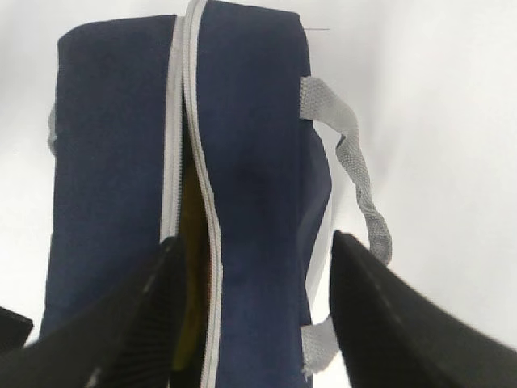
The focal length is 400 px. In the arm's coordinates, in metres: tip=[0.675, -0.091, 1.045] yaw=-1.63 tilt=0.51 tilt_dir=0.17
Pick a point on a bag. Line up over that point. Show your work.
Bag: pixel (250, 162)
Where the gripper would land: (284, 223)
Offset right in the picture ≈ -0.005 m
Offset up in the picture ≈ 0.034 m
Picture right, in the arm's axes = (cos(yaw), sin(yaw)) = (cos(-1.63), sin(-1.63)) = (-0.059, -0.998)
Picture up, in the arm's axes = (-sin(yaw), cos(yaw)) = (0.998, -0.059)
Move = offset right * picture right + offset up * picture up = -0.005 * (-0.059, -0.998) + 0.034 * (0.998, -0.059) = (0.034, 0.003) m
Goal = tip + move = (0.675, -0.091) + (0.034, 0.003) = (0.709, -0.088) m
Distance to move = sqrt(0.034^2 + 0.003^2) = 0.034 m
Lined up before moving (within 0.02 m)? 0.034 >= 0.02, so no
